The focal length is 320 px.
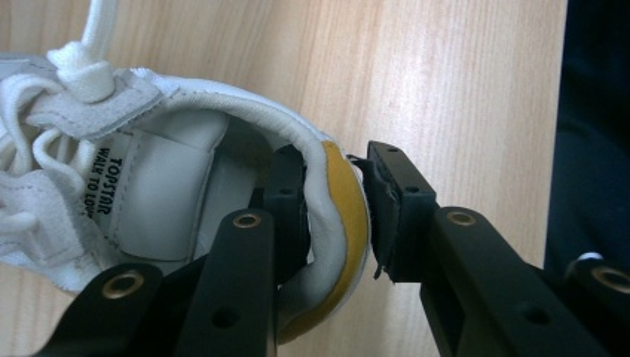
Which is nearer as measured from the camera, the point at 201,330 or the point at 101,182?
the point at 201,330

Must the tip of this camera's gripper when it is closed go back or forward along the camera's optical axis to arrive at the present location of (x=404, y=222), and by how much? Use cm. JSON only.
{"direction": "back", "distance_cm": 3.2}

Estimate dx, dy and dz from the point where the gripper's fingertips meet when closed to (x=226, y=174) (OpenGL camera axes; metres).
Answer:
(-0.044, 0.003, -0.012)

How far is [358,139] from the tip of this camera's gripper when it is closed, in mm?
34

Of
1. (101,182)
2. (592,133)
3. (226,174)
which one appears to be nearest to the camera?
(101,182)

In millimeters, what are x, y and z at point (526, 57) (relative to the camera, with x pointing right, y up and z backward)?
(94, 54, -142)

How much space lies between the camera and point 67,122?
8.4cm

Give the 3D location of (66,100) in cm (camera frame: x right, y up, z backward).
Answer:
(-6.7, 2.1, -8.6)

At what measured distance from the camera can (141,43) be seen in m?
0.14

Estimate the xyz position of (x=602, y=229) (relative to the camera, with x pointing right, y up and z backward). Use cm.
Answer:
(16.2, -2.9, -18.1)

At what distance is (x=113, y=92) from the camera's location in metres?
0.09

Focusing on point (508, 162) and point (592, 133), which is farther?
point (592, 133)

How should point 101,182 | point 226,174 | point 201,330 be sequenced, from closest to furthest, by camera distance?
point 201,330 → point 101,182 → point 226,174

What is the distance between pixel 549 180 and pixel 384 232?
0.316ft

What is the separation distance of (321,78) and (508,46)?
0.09m

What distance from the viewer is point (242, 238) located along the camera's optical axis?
70 millimetres

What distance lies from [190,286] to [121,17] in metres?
0.13

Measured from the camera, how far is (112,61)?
0.460 feet

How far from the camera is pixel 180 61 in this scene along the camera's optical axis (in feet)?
0.46

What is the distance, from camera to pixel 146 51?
0.14 m

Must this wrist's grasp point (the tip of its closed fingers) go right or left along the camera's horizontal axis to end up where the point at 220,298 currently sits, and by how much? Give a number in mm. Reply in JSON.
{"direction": "left", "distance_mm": 26}

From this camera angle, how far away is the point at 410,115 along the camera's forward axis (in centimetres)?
13.9

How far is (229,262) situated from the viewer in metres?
0.06

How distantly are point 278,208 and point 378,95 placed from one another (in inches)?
3.24

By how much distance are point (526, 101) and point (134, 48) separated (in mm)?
174

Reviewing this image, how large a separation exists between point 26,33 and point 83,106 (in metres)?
0.09

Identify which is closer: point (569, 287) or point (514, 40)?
point (569, 287)
